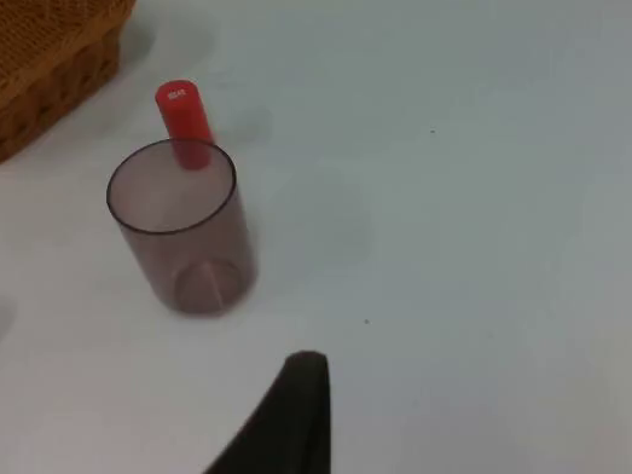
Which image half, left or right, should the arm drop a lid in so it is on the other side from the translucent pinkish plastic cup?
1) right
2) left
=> 1
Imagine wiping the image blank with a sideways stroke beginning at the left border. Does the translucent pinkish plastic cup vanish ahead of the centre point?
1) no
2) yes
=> 2
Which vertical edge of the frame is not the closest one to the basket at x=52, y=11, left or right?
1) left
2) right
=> 2
